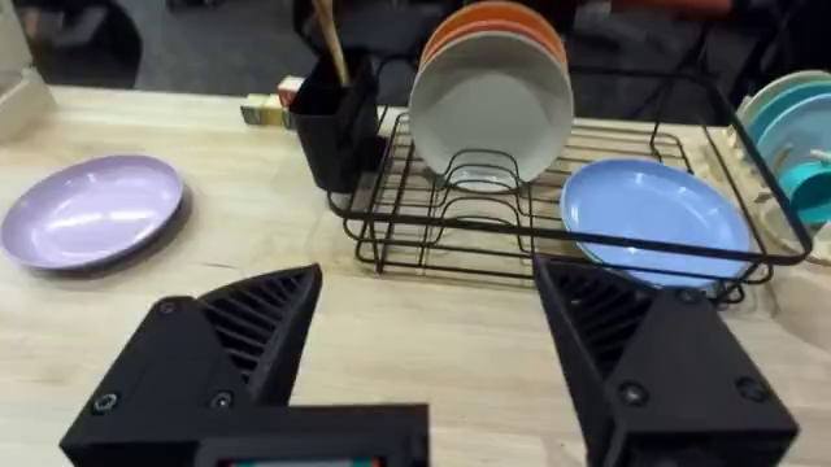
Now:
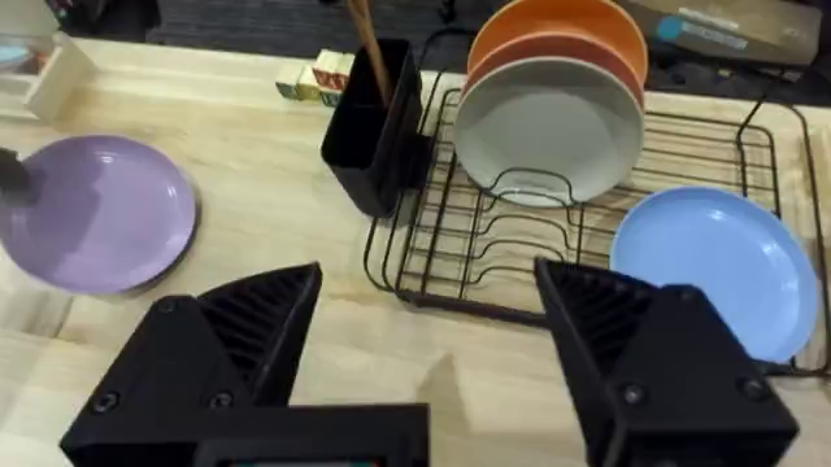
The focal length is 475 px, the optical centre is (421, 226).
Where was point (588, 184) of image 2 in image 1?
[529, 163]
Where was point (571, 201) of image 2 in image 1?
[518, 180]
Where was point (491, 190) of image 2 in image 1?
[446, 174]
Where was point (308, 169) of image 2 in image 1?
[269, 173]
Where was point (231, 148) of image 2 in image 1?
[192, 159]
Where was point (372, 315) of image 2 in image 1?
[331, 283]
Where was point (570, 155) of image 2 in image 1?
[513, 136]
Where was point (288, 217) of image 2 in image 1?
[246, 208]
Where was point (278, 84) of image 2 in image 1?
[243, 109]
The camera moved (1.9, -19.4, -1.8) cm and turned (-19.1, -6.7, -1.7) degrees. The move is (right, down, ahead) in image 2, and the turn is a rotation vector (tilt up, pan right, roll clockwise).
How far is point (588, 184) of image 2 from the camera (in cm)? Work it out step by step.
Match in image 1: (529, 163)
Lens distortion: small
With the camera's turn undone = (529, 163) rotated by (19.1, 6.7, 1.7) degrees = (610, -14)
Disparity in y = -14 - 184 = -198 px
Pixels from centre = -14 - 226 = -240 px
Depth = (focal length * move down - pixels from centre * move ahead) / disparity = (475 * (-19.4) - (-240) * (-1.8)) / (-198) = (-9215 - 432) / (-198) = -9647 / (-198) = 48.7 cm
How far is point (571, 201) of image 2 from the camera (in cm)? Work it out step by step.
Match in image 1: (518, 180)
Lens distortion: small
With the camera's turn undone = (518, 180) rotated by (19.1, 6.7, 1.7) degrees = (595, 8)
Disparity in y = 8 - 201 = -193 px
Pixels from centre = 8 - 226 = -218 px
Depth = (focal length * move down - pixels from centre * move ahead) / disparity = (475 * (-19.4) - (-218) * (-1.8)) / (-193) = (-9215 - 392.4) / (-193) = -9607.4 / (-193) = 49.8 cm
